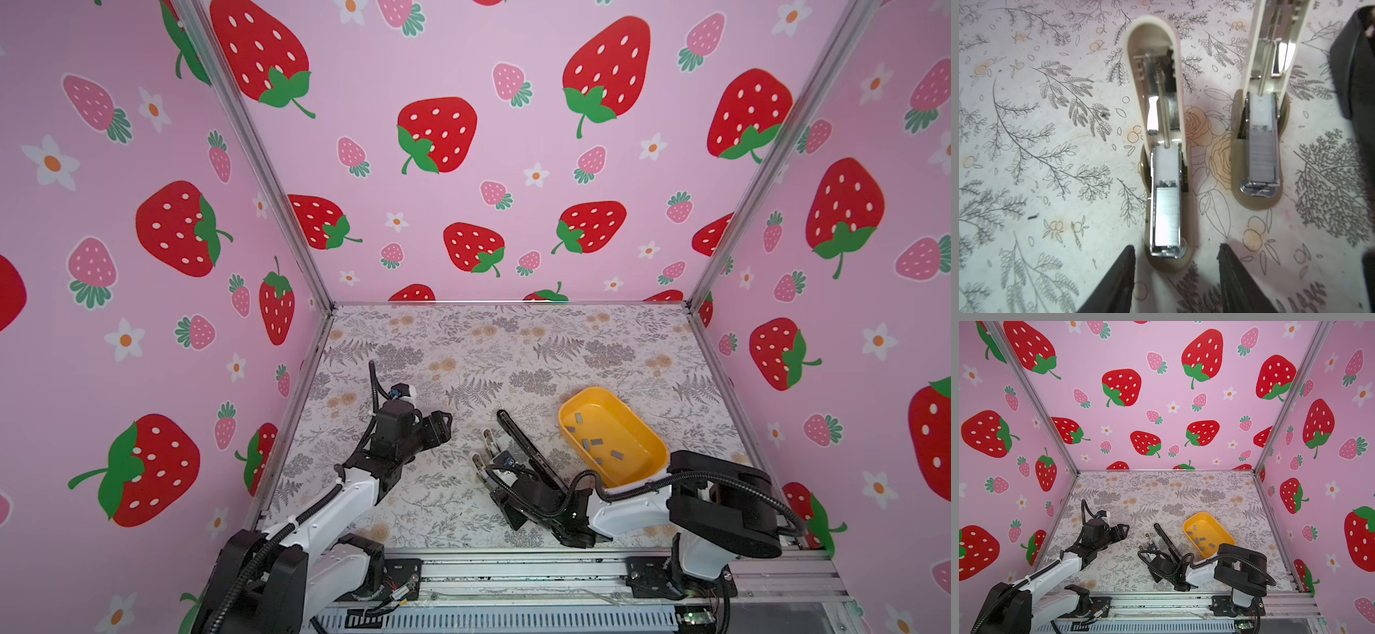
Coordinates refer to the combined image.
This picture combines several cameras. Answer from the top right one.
The distance between the lens and the cream stapler at x=1165, y=153 is 9.9 cm.
The spot at pixel x=988, y=306 has a depth from the camera of 11.0 cm.
From the viewpoint of this photo, the spot at pixel x=1141, y=300 is 9.8 cm away.
